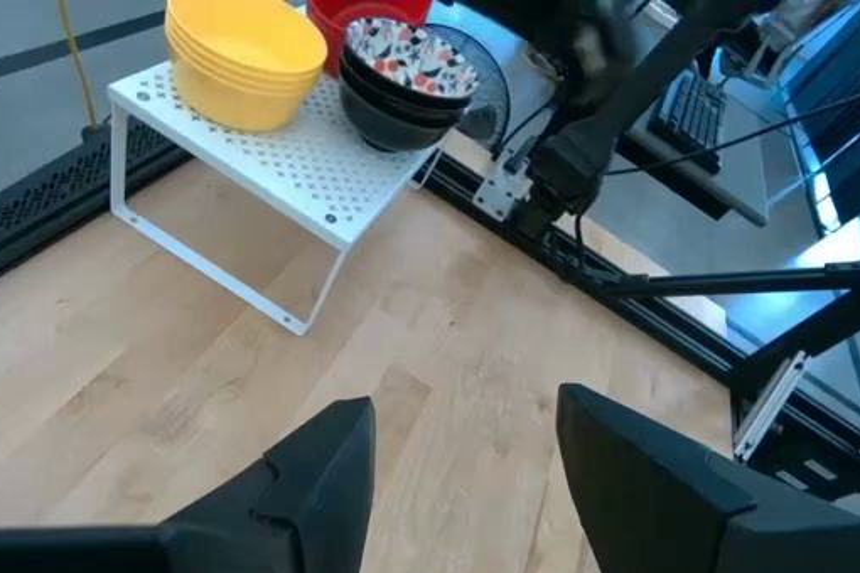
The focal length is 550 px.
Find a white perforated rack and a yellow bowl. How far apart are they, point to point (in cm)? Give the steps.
White perforated rack: at (307, 166), depth ≈ 44.4 cm
Yellow bowl: at (255, 32), depth ≈ 41.3 cm
Offset across the image ≈ 10.0 cm
Depth offset = 44.4 - 41.3 = 3.1 cm
Straight-line distance = √(offset across the image² + depth offset²) = √(10.0² + 3.1²) = 10.5 cm
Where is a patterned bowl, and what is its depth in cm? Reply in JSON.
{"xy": [415, 61], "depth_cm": 45.7}
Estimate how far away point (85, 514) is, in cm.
35.5
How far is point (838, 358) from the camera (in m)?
3.01
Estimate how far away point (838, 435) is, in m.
0.76
